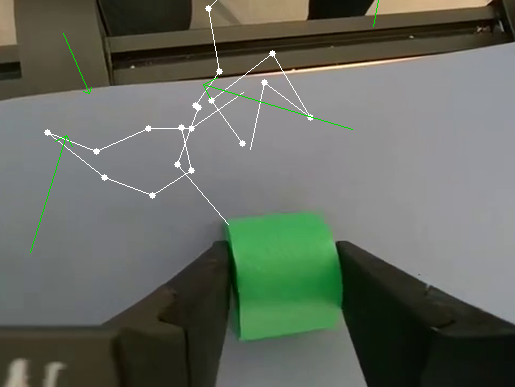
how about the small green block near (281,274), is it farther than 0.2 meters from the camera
no
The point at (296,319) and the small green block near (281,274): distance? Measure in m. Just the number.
0.014
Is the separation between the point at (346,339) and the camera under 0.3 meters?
yes
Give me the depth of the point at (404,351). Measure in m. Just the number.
0.067
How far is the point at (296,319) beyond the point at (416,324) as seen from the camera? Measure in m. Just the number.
0.035
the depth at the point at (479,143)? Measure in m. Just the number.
0.145
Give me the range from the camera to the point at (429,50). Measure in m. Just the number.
0.148
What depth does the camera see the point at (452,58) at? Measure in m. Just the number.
0.149
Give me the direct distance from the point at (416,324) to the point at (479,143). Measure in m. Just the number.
0.112
